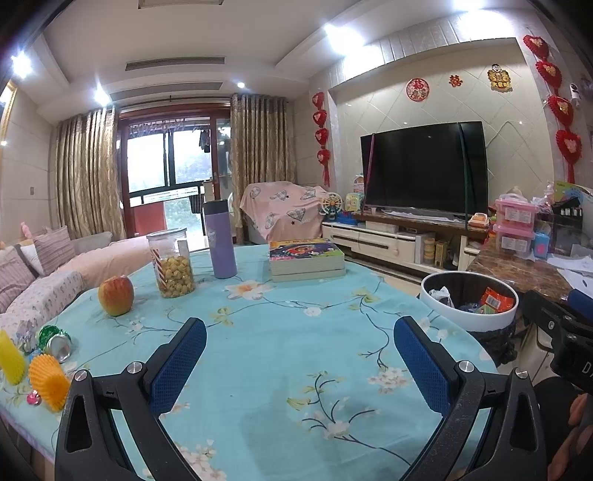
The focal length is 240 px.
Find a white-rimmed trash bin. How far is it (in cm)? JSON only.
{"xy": [471, 322], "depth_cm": 26.3}
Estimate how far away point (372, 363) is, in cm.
23.6
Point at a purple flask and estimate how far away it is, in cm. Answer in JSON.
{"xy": [221, 239], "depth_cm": 52.8}
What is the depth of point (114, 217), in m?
1.780
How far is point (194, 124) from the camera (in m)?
2.481
